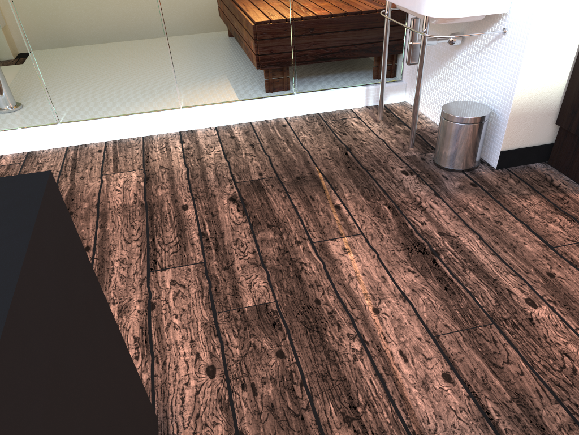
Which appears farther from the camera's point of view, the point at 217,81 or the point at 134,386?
the point at 217,81

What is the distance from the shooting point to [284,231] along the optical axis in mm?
2059

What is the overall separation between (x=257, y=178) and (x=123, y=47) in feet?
3.41

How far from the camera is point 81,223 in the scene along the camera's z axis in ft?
7.16

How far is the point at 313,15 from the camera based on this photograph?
2798 mm

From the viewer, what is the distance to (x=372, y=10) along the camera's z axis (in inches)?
113

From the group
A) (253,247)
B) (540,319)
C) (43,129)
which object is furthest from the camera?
(43,129)

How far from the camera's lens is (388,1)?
2.50m

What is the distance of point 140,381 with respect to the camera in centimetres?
123

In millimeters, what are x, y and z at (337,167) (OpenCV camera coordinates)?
(239, -350, 2503)

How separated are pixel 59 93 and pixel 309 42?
1.41 m

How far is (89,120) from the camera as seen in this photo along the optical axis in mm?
2839

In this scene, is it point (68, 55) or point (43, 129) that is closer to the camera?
point (68, 55)

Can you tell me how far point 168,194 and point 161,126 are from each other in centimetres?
75

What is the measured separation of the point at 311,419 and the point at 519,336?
0.70 meters

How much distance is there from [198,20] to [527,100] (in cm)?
169

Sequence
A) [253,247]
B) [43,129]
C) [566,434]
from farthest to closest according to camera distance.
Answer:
[43,129], [253,247], [566,434]

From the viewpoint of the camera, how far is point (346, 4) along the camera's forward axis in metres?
2.81

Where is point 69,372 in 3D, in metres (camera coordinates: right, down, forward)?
(-0.32, 0.19, 0.72)

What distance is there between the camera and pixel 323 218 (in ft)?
6.97

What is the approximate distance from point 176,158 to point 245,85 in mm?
641

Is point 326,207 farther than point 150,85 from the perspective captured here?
No

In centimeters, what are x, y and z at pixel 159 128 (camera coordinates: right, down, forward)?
(-76, -64, 294)
